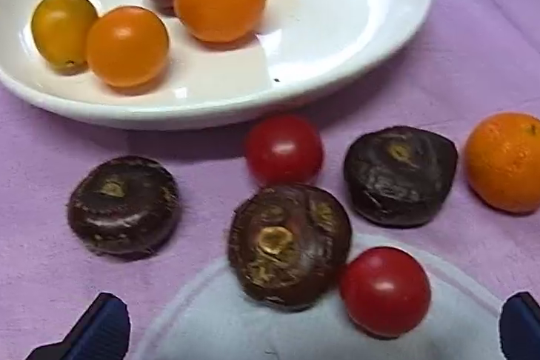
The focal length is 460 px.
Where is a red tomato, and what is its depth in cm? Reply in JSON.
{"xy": [384, 284], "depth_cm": 13.6}
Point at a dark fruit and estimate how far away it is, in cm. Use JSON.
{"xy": [289, 234], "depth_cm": 14.5}
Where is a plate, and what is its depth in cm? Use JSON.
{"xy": [355, 4], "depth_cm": 25.4}
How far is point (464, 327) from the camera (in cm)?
15.0
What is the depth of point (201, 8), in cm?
19.7
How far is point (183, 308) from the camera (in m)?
0.15
